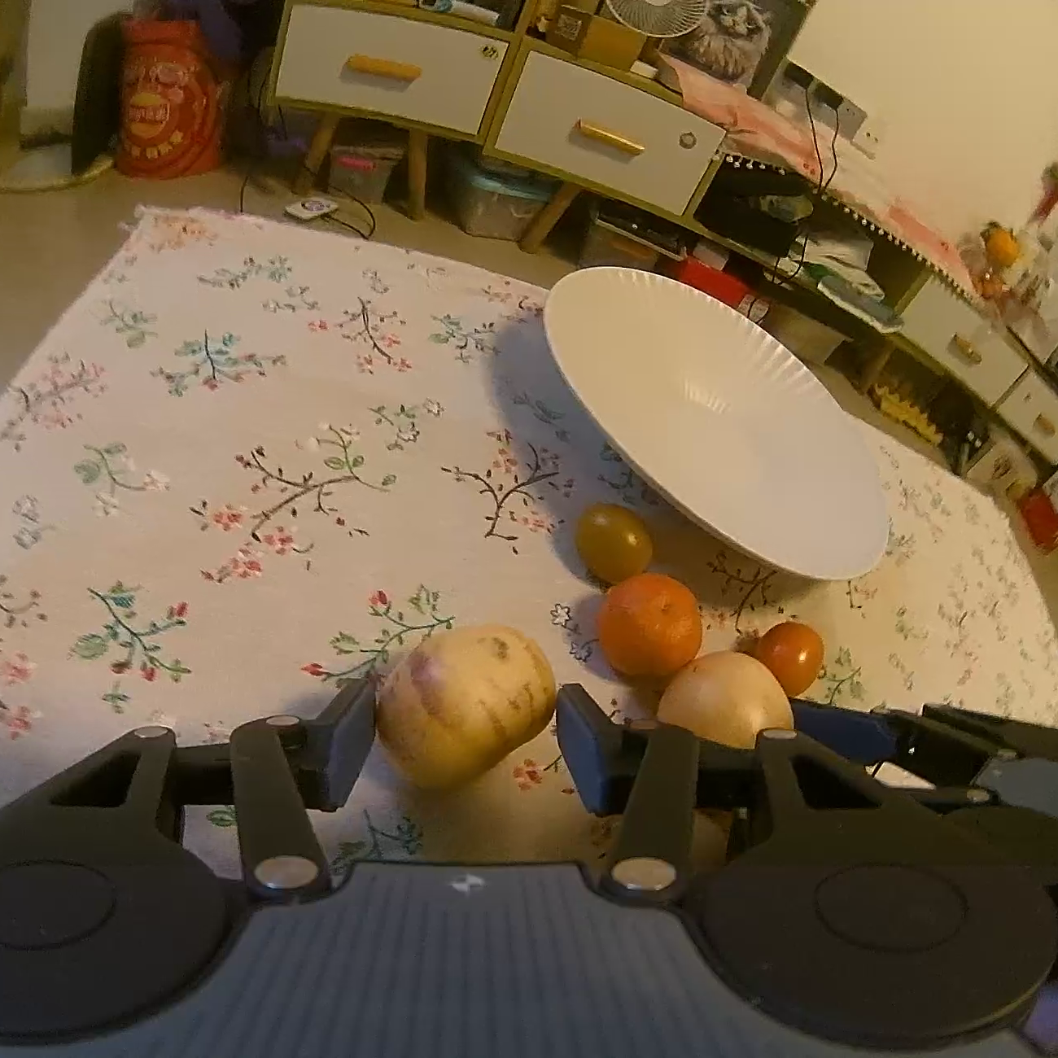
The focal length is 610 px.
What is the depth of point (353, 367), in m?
0.257
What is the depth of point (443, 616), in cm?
20.6
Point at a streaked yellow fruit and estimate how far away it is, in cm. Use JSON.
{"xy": [465, 713], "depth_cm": 13.1}
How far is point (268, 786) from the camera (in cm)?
8.1
